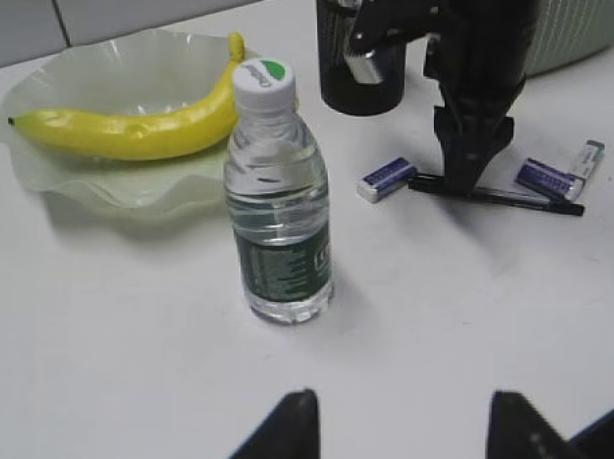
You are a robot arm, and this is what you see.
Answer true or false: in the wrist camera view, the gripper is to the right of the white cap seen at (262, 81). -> True
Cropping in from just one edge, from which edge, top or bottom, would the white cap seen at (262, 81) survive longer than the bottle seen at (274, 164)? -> Bottom
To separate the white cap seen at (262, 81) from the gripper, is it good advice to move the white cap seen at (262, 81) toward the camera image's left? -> Yes
